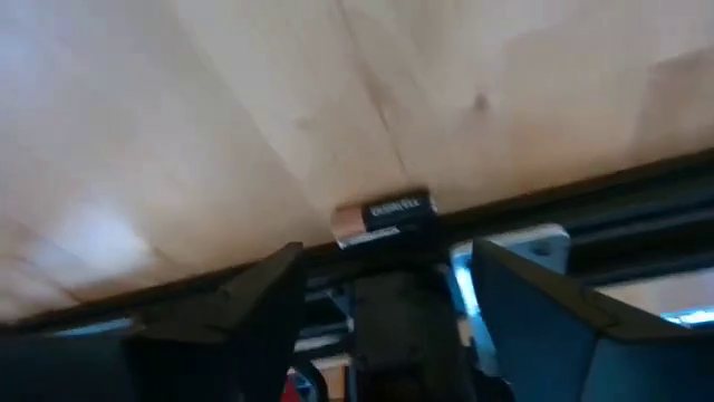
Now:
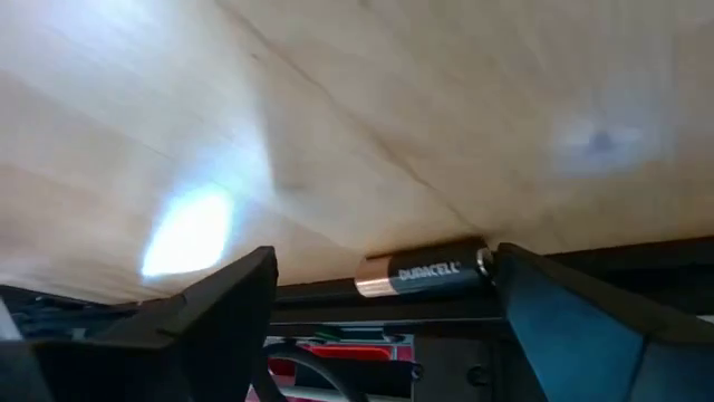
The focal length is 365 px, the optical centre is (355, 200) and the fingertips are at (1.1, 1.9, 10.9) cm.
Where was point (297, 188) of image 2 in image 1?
[307, 127]
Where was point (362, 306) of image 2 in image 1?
[323, 265]
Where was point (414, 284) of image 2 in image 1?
[381, 231]
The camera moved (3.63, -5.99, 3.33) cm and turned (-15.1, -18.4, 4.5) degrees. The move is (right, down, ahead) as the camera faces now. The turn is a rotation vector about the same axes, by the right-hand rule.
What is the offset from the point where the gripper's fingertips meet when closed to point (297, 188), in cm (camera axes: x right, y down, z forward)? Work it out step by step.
Match in image 1: (307, 127)
Lens distortion: small
Corrected for the turn = (307, 127) rotated by (15.1, 18.4, -4.5) degrees = (417, 17)
Disparity in y = 17 - 188 = -171 px
Pixels from centre = 17 - 200 = -183 px
Depth = (focal length · move down - pixels from centre · move ahead) / disparity = (365 · (-5.99) - (-183) · 3.33) / (-171) = (-2186.35 - (-609.39)) / (-171) = -1576.96 / (-171) = 9.2 cm
Right of the camera = (x - centre x) · depth / focal length = (297 - 355) · 9.2 / 365 = -1.5 cm
Down from the camera = (y - centre y) · depth / focal length = (188 - 200) · 9.2 / 365 = -0.3 cm
From the fingertips = (right, down, depth) - fingertips = (-1.5, -0.3, 9.2) - (1.1, 1.9, 10.9) = (-2.6, -2.2, -1.7) cm
Would the fingertips close on that exact spot? no
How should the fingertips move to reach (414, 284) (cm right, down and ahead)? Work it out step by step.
Match in image 1: (381, 231)
Lens distortion: small
Corrected for the turn = (381, 231) rotated by (15.1, 18.4, -4.5) degrees = (507, 124)
Disparity in y = 124 - 284 = -160 px
Pixels from centre = 124 - 200 = -76 px
Depth = (focal length · move down - pixels from centre · move ahead) / disparity = (365 · (-5.99) - (-76) · 3.33) / (-160) = (-2186.35 - (-253.08)) / (-160) = -1933.27 / (-160) = 12.1 cm
Right of the camera = (x - centre x) · depth / focal length = (414 - 355) · 12.1 / 365 = 2.0 cm
Down from the camera = (y - centre y) · depth / focal length = (284 - 200) · 12.1 / 365 = 2.8 cm
From the fingertips = (right, down, depth) - fingertips = (2.0, 2.8, 12.1) - (1.1, 1.9, 10.9) = (0.9, 0.9, 1.2) cm
Would the fingertips close on that exact spot? maybe
